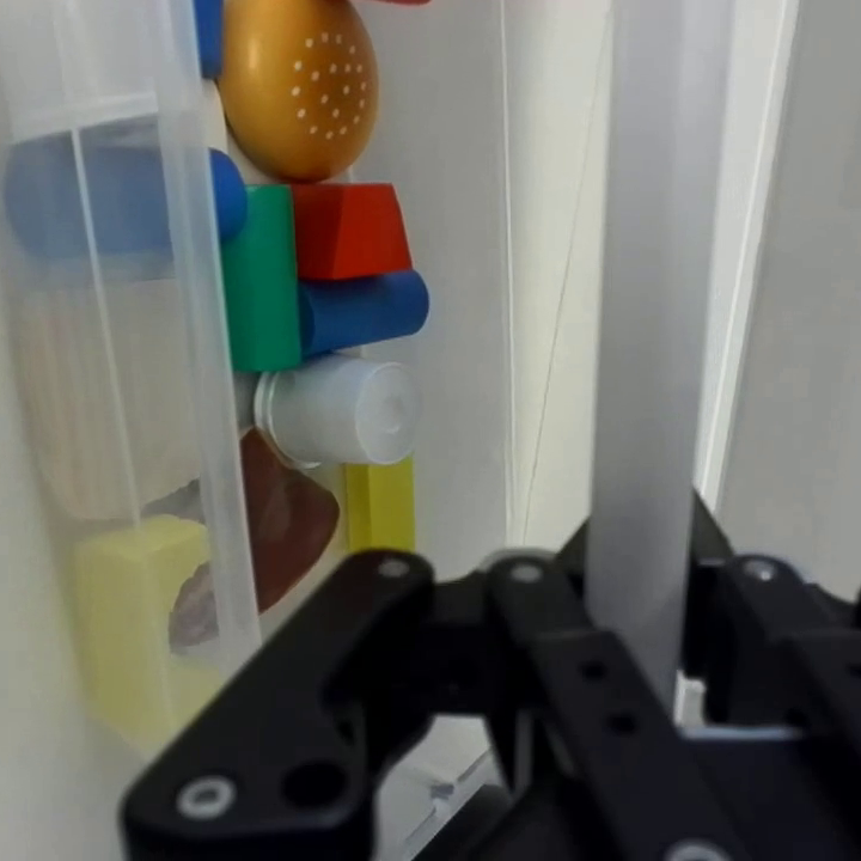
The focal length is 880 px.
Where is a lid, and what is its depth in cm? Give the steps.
Pixel: (659, 299)
Endpoints: (600, 348), (703, 353)
Size in the image = √((703 - 600)² + (353 - 348)²) = 103 px
Actual size ≈ 1.4 cm
Depth = focal length · actual size / size in the image = 880 · 1.4 / 103 = 12.0 cm
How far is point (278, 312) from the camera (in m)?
0.295
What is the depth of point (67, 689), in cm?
28.2
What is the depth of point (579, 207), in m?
0.492
